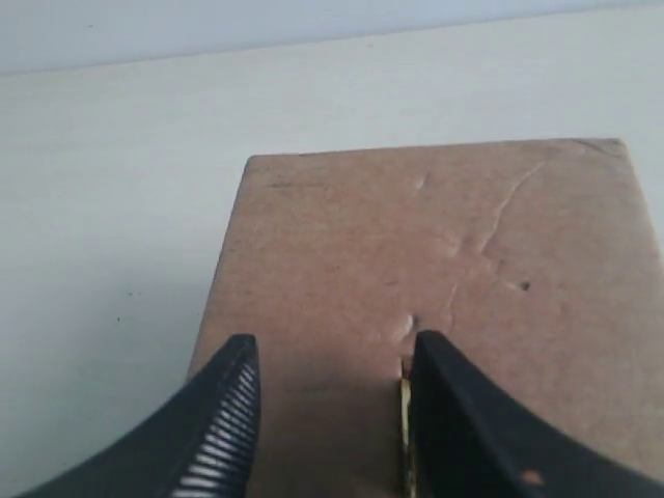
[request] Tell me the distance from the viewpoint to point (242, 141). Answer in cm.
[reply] around 35.4 centimetres
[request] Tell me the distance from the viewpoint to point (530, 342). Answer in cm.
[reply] around 12.7 centimetres
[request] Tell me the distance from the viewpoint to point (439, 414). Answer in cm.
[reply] around 9.6 centimetres
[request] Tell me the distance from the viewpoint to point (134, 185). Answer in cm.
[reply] around 34.4 centimetres
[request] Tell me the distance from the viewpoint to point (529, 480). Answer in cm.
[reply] around 6.3 centimetres
